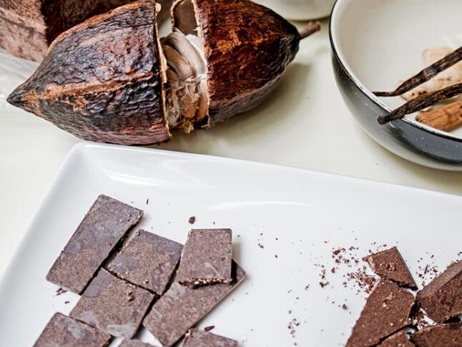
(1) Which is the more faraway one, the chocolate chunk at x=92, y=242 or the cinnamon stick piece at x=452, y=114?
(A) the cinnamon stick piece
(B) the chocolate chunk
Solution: A
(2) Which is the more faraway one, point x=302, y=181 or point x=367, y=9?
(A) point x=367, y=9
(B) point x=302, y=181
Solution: A
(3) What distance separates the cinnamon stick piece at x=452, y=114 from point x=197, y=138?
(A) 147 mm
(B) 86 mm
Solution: A
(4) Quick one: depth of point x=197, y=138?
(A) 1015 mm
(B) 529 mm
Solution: B
